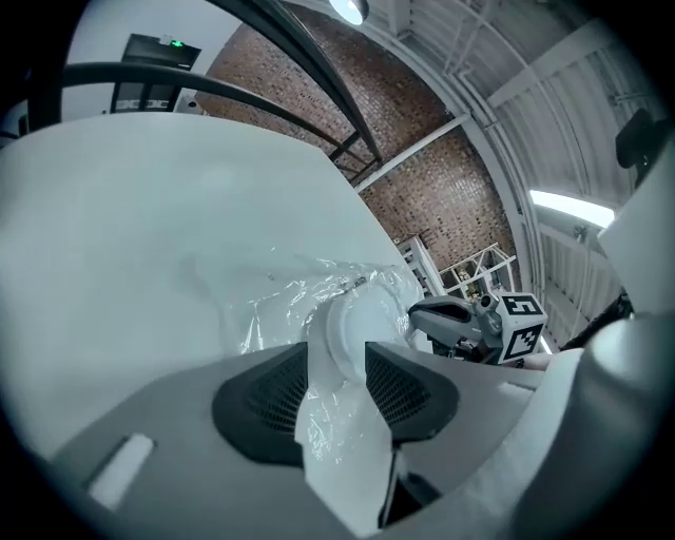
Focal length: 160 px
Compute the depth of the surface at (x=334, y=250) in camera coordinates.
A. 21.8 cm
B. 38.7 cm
A.
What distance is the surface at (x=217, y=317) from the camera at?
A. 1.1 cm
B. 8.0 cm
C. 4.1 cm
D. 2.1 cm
B.
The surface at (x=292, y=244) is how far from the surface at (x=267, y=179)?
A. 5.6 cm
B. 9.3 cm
B.
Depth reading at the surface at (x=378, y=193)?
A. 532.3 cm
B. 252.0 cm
B.
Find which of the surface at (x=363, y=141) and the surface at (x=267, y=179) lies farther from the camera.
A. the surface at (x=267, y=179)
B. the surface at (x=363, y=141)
B.
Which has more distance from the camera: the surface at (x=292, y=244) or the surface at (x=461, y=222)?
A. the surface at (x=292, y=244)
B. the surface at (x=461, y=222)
B.
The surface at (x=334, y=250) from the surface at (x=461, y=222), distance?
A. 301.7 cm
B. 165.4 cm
A.
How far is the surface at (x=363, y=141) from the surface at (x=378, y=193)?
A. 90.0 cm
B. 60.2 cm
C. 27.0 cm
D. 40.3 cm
A.
